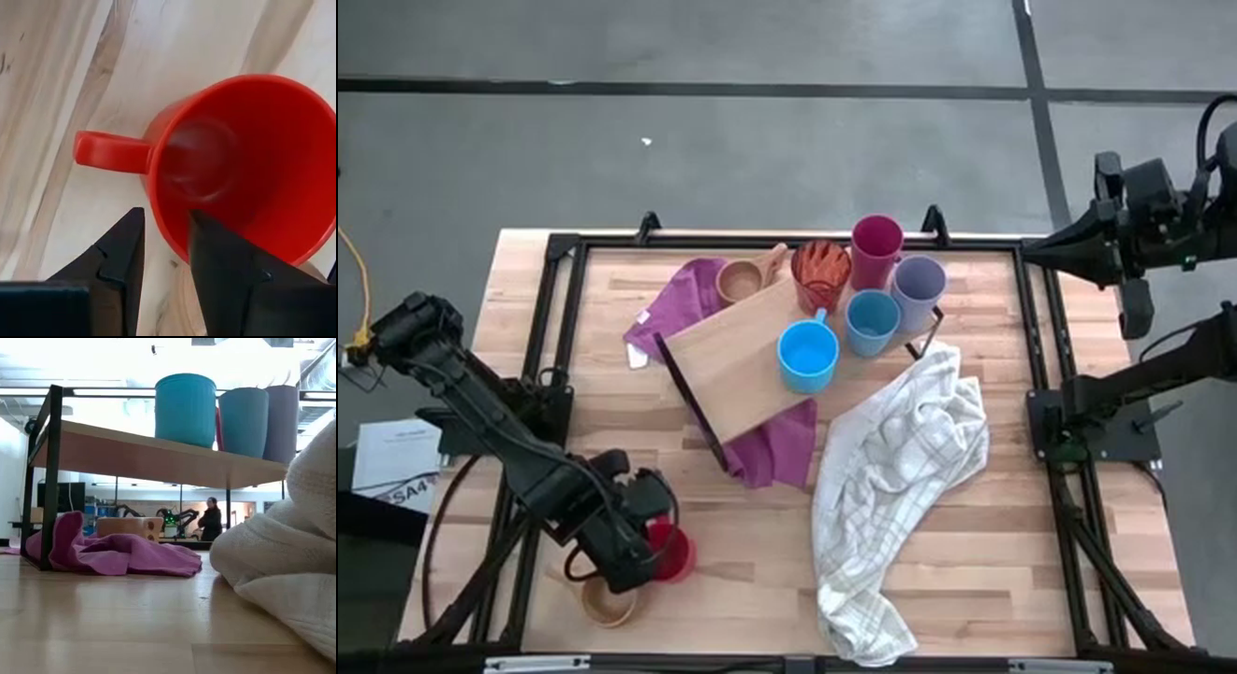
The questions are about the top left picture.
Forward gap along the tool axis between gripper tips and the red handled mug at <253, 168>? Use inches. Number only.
3
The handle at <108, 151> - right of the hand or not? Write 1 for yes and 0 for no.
0
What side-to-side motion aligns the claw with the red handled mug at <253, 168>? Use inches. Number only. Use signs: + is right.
+2
